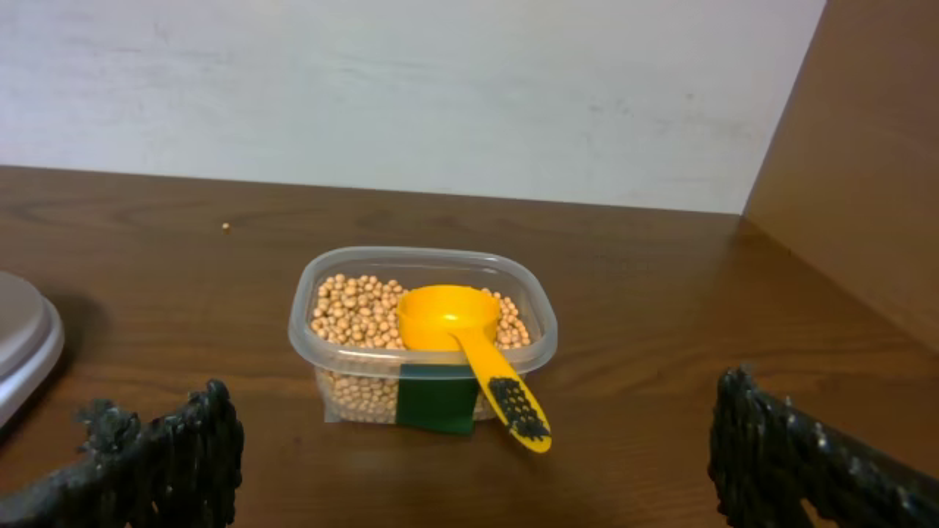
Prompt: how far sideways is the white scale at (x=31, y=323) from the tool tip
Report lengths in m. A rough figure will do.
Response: 0.27 left

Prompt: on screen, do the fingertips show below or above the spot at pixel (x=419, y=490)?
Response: above

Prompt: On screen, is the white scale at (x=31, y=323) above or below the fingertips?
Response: above

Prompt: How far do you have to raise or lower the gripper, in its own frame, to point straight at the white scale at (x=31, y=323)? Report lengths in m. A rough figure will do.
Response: 0.08 down

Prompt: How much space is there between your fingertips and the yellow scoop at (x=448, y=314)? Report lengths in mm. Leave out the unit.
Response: 209

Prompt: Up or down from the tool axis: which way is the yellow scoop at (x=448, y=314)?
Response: down

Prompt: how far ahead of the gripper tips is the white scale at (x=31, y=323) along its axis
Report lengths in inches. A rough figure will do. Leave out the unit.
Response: 7

